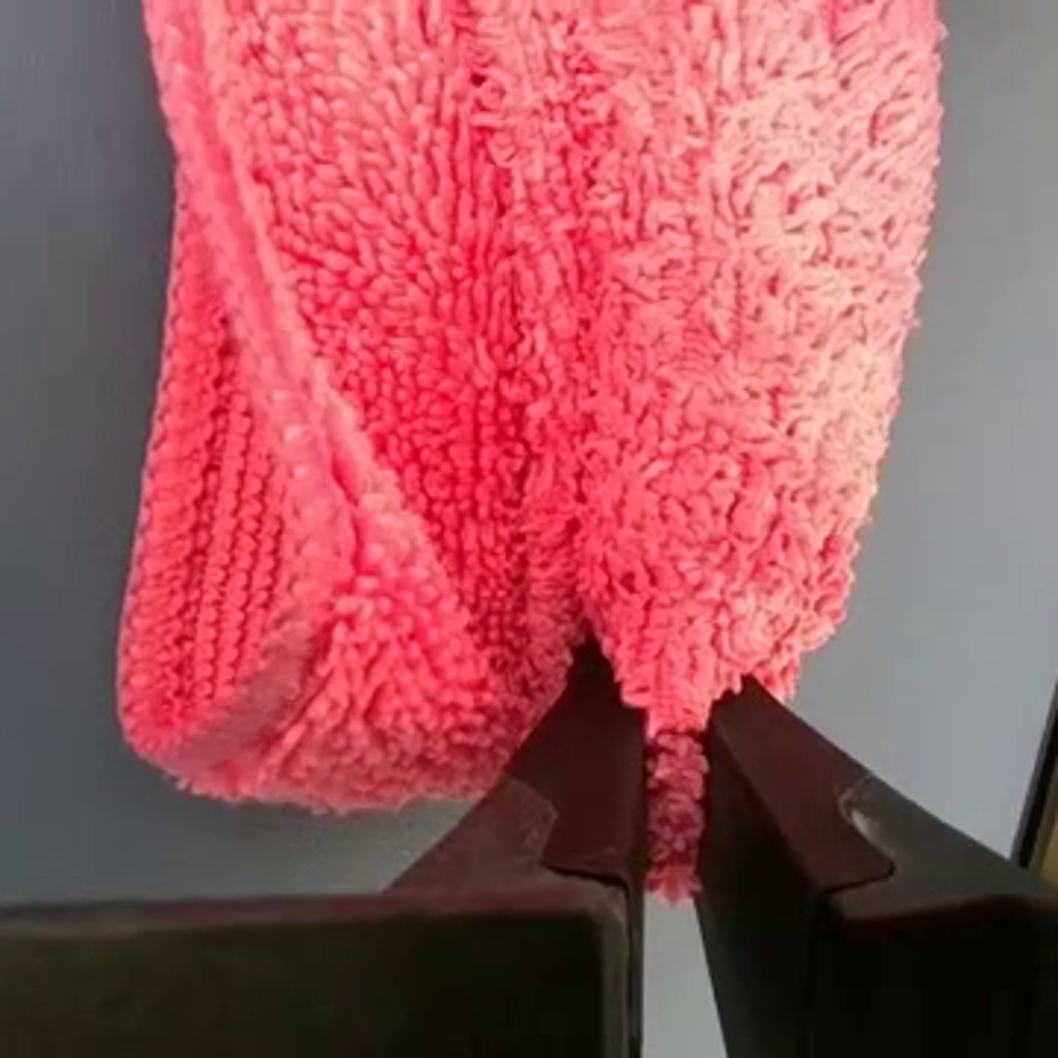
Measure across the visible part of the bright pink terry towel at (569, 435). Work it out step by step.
Physical size ≈ 7.1 cm
Edges: (157, 418), (882, 448)
Apparent size = √((882 - 157)² + (448 - 418)²) = 726 px
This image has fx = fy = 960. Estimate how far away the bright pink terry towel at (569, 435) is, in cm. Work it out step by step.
Distance = focal length · physical size / apparent size = 960 · 7.1 / 726 = 9.4 cm
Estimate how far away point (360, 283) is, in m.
0.093
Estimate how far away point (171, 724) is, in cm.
9.0
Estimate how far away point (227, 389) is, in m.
0.090
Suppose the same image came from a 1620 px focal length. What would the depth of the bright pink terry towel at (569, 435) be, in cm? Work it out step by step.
Distance = focal length · physical size / apparent size = 1620 · 7.1 / 726 = 15.8 cm
